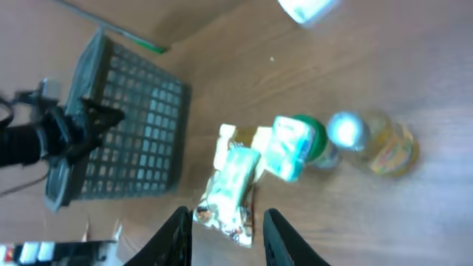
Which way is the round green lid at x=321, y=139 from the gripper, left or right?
Right.
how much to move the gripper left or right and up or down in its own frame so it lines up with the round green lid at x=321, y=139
Right: 112 mm and down: 67 mm.
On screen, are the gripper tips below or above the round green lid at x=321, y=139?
Below.
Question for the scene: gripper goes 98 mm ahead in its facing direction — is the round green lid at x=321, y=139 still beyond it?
yep
